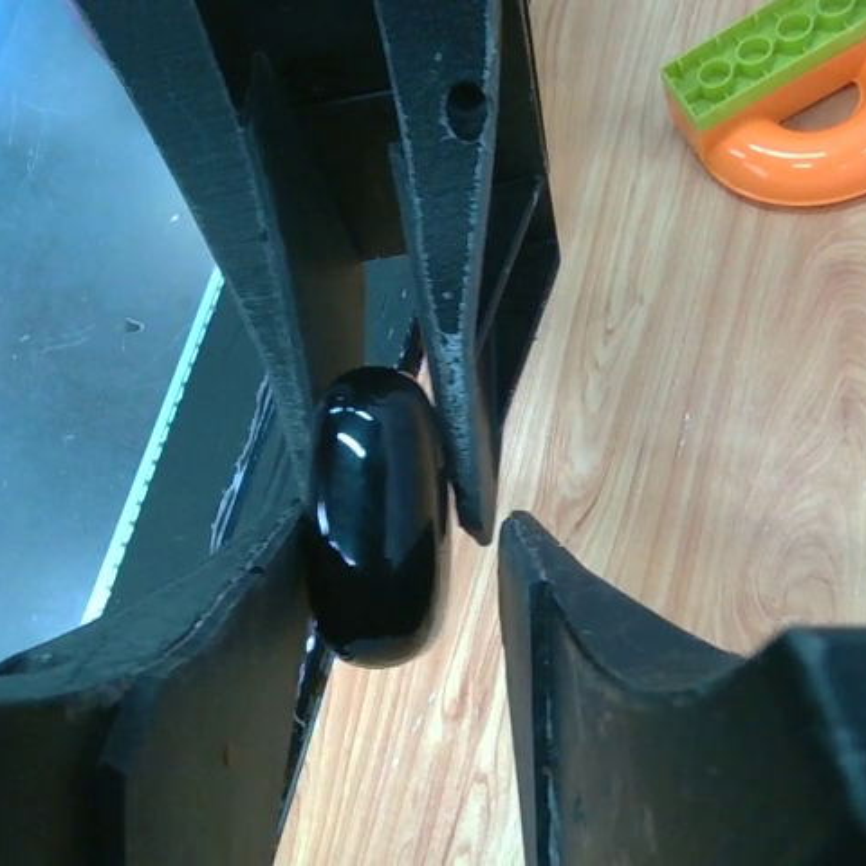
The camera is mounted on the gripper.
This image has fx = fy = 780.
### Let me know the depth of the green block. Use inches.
12in

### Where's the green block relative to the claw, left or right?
right

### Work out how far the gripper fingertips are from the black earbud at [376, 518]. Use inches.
1in

